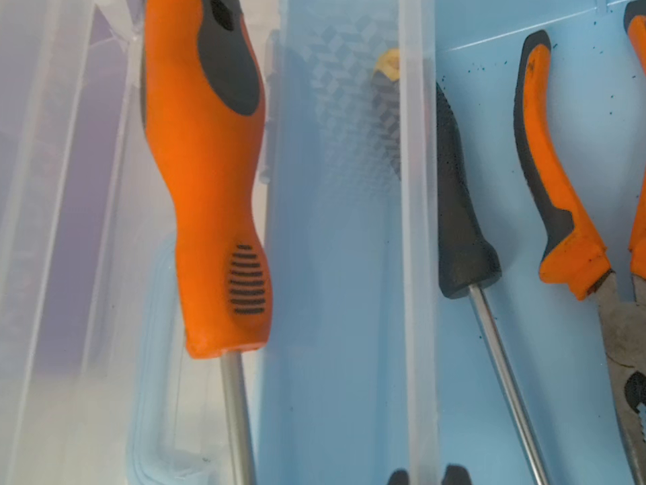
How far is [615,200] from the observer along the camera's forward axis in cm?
14.7

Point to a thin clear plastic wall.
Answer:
(413, 169)

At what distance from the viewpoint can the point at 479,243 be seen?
0.543 feet

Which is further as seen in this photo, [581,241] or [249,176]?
[581,241]

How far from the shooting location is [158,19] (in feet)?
0.401

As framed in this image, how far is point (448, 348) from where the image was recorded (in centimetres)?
17.3

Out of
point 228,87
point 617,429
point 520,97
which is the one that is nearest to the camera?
point 228,87

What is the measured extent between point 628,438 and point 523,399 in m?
0.034

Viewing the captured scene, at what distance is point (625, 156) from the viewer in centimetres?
14.8

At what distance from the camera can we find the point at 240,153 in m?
0.119

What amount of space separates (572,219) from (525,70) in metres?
0.060

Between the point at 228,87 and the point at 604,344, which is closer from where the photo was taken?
the point at 228,87

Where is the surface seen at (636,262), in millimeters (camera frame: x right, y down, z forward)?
(106, 6, 141)

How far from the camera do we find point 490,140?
177 mm

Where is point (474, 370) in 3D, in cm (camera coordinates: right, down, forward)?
(5.9, 4.6, 16.8)

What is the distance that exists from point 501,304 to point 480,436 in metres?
0.046

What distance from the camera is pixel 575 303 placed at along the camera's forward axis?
15.3 cm
